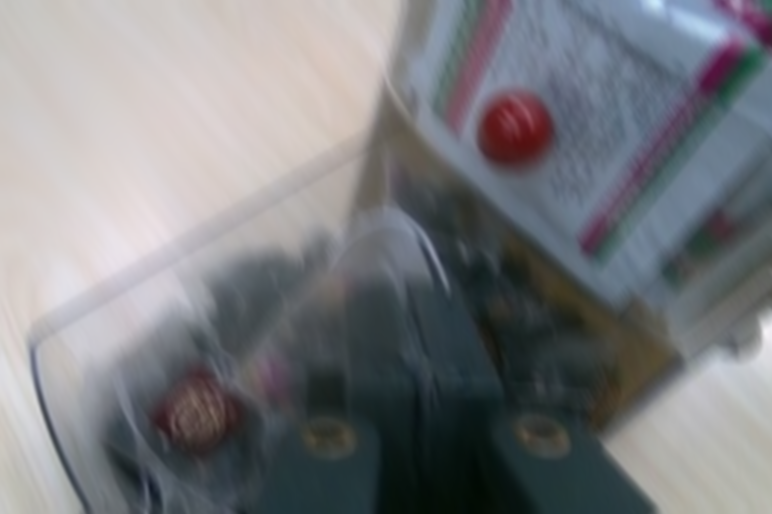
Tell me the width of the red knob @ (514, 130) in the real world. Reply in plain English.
A gripper closing on the red knob @ (514, 130) needs an opening of about 16 mm.
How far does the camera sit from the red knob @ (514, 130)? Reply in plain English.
Relative to the camera, the red knob @ (514, 130) sits at a depth of 142 mm.
